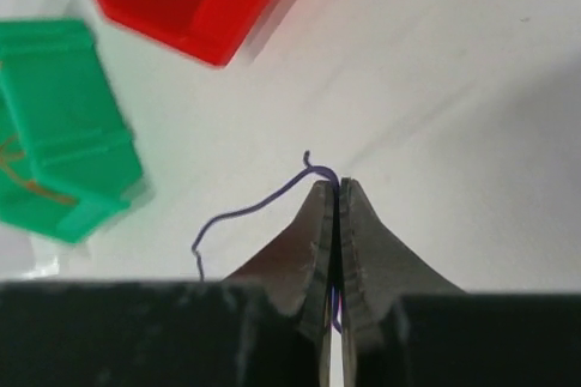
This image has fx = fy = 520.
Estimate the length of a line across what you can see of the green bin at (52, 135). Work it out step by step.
Physical span ≈ 18.2 cm
Edges: (10, 20), (86, 236)
Span in the image = √((86 - 10)² + (236 - 20)²) = 229 px
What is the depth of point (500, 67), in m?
0.221
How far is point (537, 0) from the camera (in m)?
0.206
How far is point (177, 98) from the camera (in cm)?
37.5
